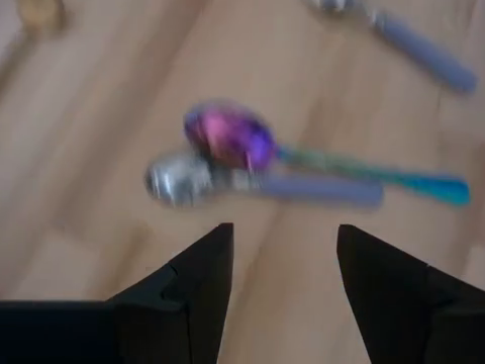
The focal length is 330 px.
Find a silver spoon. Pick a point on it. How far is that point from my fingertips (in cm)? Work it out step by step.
Where the fingertips would meet: pixel (291, 242), depth ≈ 11.0 cm
Silver spoon: pixel (183, 178), depth ≈ 22.6 cm
Ahead = object depth - fingertip depth = 22.6 - 11.0 = 11.6 cm
Right of the fingertips ≈ -6.3 cm
Down from the fingertips ≈ -2.4 cm
Total distance = √(ahead² + right² + down²) = √(11.6² + (-6.3)² + (-2.4)²) = 13.4 cm
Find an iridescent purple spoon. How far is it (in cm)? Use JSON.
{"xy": [228, 132], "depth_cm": 21.3}
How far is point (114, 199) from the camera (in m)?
0.22
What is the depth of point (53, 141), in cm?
22.7
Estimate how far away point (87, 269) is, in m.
0.21
